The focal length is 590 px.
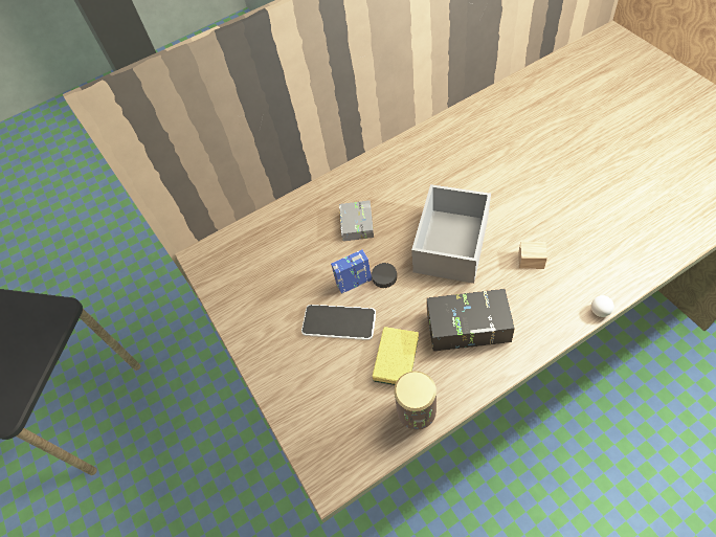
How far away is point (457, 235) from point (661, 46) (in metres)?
0.84

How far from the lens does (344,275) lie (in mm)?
1237

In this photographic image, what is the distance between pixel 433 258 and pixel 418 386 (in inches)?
11.91

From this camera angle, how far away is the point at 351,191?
4.739ft

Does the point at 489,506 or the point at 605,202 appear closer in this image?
the point at 605,202

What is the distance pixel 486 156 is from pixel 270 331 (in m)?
0.68

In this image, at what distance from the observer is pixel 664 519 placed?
1.73 metres

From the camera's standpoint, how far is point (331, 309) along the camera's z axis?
1.26m

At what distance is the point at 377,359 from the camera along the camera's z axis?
1166 mm

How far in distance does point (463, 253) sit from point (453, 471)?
34.91 inches

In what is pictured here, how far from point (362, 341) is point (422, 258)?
215mm

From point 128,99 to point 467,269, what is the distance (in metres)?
0.73

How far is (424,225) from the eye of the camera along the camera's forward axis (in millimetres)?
1294

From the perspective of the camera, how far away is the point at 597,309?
1.16 meters

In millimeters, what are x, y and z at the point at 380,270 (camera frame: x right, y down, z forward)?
(50, 5, 1289)

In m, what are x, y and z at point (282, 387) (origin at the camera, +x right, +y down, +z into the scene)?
(-0.151, 0.238, 1.183)

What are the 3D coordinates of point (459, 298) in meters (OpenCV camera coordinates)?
(0.202, 0.061, 1.177)

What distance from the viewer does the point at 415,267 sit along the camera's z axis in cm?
127.7

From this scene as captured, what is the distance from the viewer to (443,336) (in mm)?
1136
